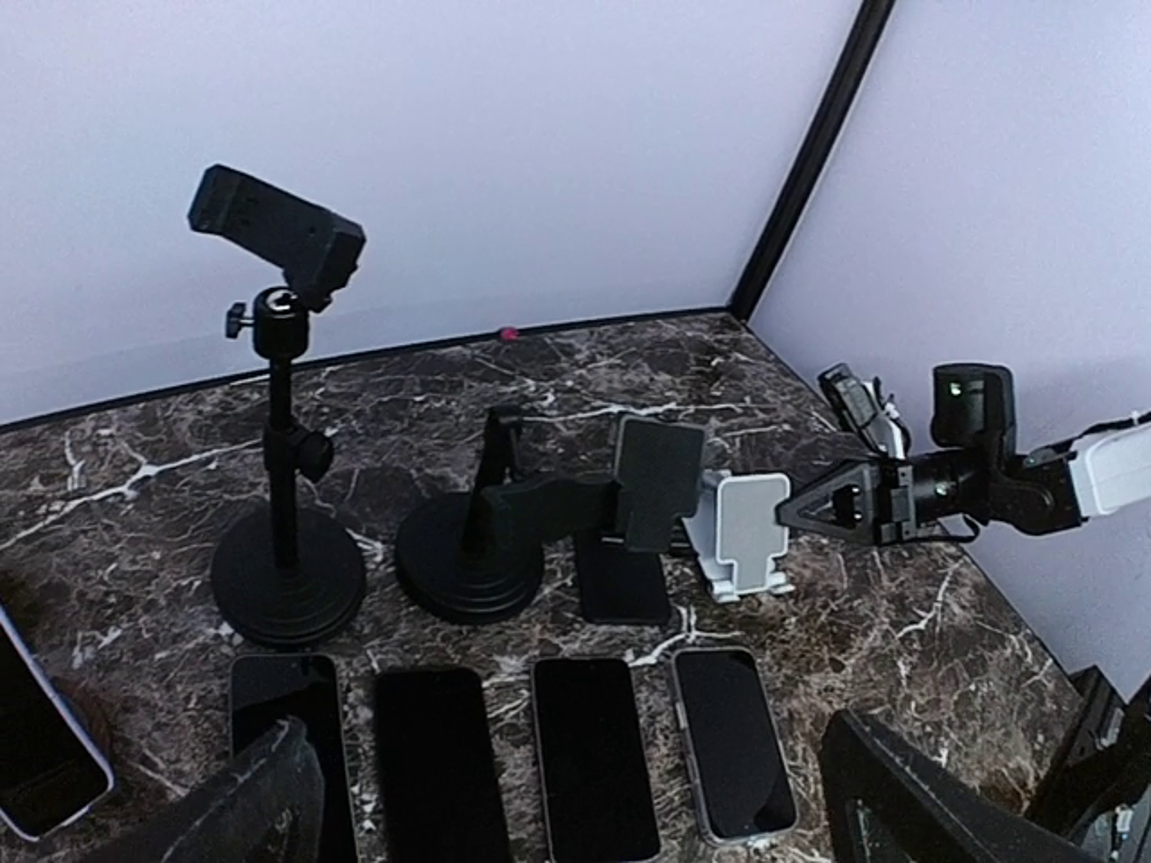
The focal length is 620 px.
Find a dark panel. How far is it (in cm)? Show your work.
Pixel: (657, 473)
Edges: (650, 551), (663, 424)
Size in pixels = sqrt((663 - 650)^2 + (551 - 424)^2) = 128 px
Real size: about 9.0 cm
Depth = focal length * real size / size in pixels = 620 * 9.0 / 128 = 43.6 cm
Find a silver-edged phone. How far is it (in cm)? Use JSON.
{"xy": [727, 738], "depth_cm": 38.5}
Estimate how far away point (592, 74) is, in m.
0.53
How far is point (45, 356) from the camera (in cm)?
40.9
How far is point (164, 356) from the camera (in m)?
0.49
